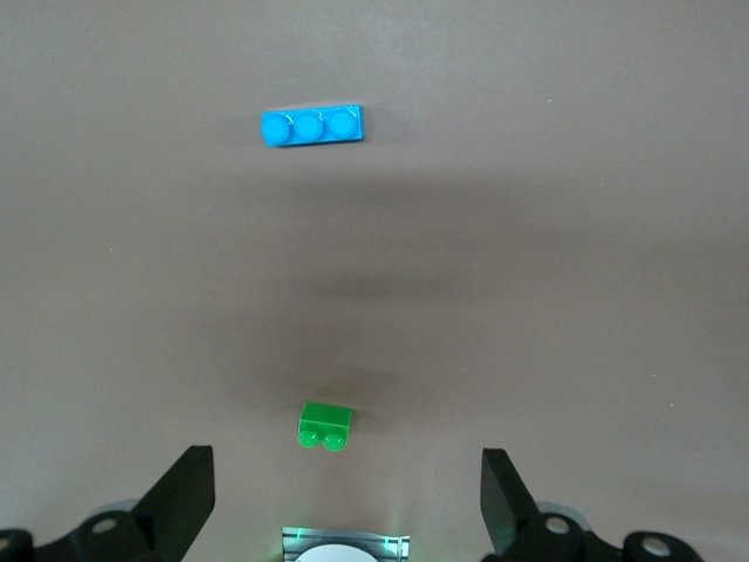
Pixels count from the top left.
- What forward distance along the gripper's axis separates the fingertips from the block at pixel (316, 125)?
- 27.8 centimetres
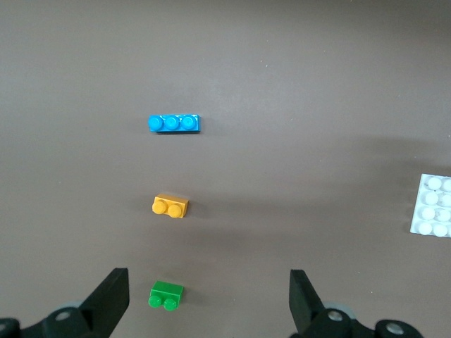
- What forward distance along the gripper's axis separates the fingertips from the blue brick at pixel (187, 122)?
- 36.6 centimetres
